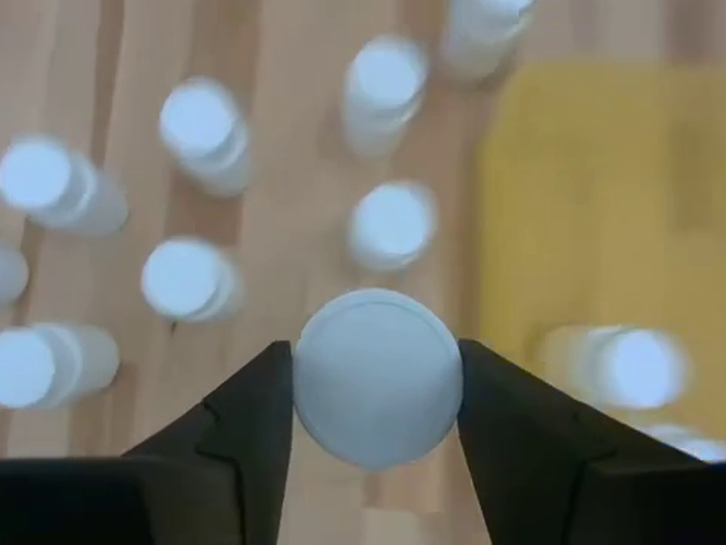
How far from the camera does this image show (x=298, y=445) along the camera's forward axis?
28.4 centimetres

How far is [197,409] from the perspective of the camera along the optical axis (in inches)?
2.77

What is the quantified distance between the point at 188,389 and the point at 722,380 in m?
0.32

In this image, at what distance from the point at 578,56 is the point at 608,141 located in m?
0.06

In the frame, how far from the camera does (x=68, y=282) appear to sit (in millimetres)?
283

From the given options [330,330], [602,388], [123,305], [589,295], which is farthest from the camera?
[589,295]

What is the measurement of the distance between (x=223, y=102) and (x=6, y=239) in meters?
0.17

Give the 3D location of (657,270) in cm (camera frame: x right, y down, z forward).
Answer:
(17.9, -0.1, 31.3)

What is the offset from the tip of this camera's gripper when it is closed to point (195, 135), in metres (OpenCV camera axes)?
(-0.082, -0.084, 0.119)

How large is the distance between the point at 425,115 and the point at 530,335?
0.15 metres

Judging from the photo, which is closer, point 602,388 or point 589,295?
point 602,388

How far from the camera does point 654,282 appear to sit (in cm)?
31.2

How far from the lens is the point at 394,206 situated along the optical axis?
0.23 meters

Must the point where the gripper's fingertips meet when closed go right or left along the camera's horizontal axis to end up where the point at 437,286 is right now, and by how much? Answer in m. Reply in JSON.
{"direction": "right", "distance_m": 0.042}

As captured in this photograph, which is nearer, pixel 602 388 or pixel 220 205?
pixel 602 388

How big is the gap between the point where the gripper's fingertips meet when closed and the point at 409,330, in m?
0.01

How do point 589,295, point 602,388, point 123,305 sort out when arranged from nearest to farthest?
point 602,388 < point 123,305 < point 589,295

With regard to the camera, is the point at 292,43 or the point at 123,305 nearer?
the point at 123,305

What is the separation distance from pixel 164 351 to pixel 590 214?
10.75 inches

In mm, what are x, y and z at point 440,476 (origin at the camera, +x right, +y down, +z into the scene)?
(45, 119, 289)

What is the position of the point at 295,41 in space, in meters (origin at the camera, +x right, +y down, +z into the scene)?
(-0.044, -0.148, 0.312)

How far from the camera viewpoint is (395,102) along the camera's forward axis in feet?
0.78

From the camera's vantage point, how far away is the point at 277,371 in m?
0.09

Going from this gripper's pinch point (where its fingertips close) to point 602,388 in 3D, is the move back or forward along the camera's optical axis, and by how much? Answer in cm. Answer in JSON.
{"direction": "forward", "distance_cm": 12.4}

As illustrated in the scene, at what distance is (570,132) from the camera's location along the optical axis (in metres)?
0.32

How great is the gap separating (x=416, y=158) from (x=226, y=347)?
6.47 inches

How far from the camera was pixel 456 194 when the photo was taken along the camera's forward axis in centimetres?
30.9
